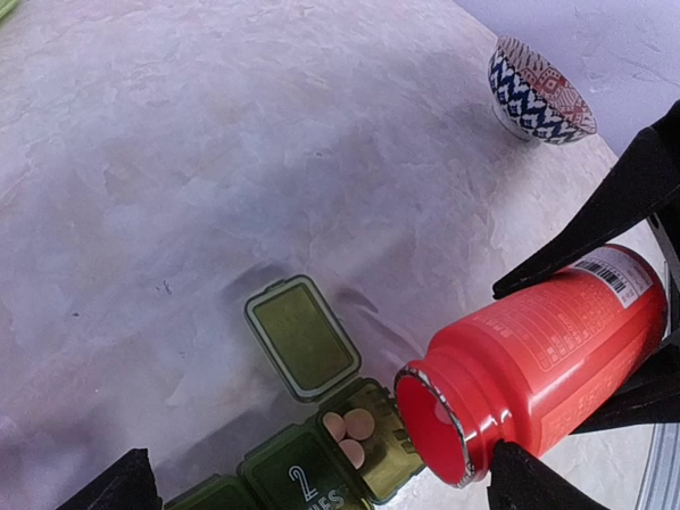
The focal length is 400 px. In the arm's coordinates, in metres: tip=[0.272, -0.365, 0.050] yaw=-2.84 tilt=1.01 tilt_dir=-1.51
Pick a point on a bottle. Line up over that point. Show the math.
Bottle: at (516, 372)
Where the gripper would land: (299, 474)
Gap right in the image ≈ 0.042 m
Gap up in the image ≈ 0.021 m
Image right, in the arm's axes = (cos(yaw), sin(yaw)) = (cos(-2.84), sin(-2.84)) = (-0.955, -0.297)
Image up, in the arm's axes = (-sin(yaw), cos(yaw)) = (0.297, -0.955)
Move = gap right × image right + gap up × image up = 0.042 × (-0.955, -0.297) + 0.021 × (0.297, -0.955) = (-0.034, -0.033) m
Goal = tip + move = (0.272, -0.365) + (-0.034, -0.033) = (0.238, -0.398) m
Distance to move = √((-0.034)² + (-0.033)²) = 0.047 m
Lined up before moving (within 0.02 m)? 0.047 ≥ 0.02, so no
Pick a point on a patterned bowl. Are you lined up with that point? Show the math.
Patterned bowl: at (537, 103)
Where the gripper would land: (299, 474)
Gap right in the image ≈ 0.174 m
Gap up in the image ≈ 0.231 m
Image right, in the arm's axes = (cos(yaw), sin(yaw)) = (cos(-2.84), sin(-2.84)) = (-0.955, -0.297)
Image up, in the arm's axes = (-sin(yaw), cos(yaw)) = (0.297, -0.955)
Move = gap right × image right + gap up × image up = 0.174 × (-0.955, -0.297) + 0.231 × (0.297, -0.955) = (-0.098, -0.272) m
Goal = tip + move = (0.272, -0.365) + (-0.098, -0.272) = (0.174, -0.637) m
Distance to move = √((-0.098)² + (-0.272)²) = 0.289 m
Lined up (within 0.02 m)? 0.289 ≥ 0.02, so no
